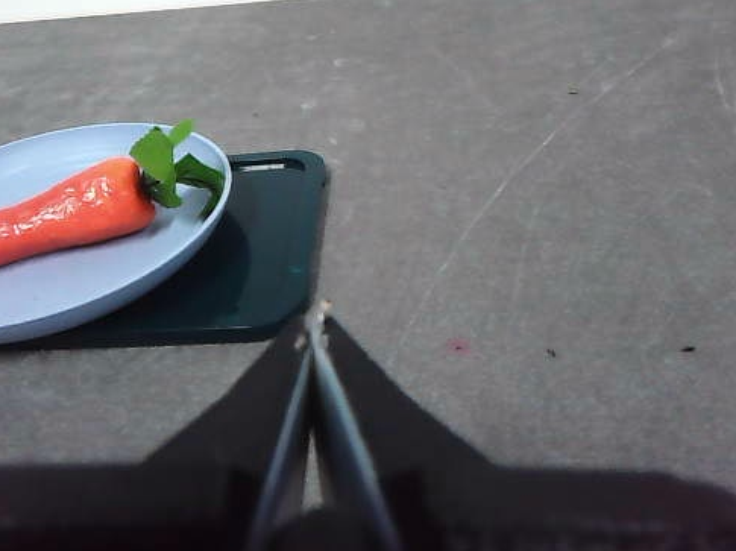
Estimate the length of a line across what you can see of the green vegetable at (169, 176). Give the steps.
Real span: about 3.2 cm
Edges: (145, 191), (199, 160)
Apparent span = sqrt((199 - 145)^2 + (191 - 160)^2) = 62 px
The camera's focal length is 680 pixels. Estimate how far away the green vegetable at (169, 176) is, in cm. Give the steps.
Distance from the camera = focal length * real span / apparent span = 680 * 3.2 / 62 = 35.1 cm
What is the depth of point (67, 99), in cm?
56.7
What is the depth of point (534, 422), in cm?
25.0
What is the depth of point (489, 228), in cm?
35.0
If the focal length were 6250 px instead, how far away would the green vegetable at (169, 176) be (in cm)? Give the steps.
Distance from the camera = focal length * real span / apparent span = 6250 * 3.2 / 62 = 322.6 cm
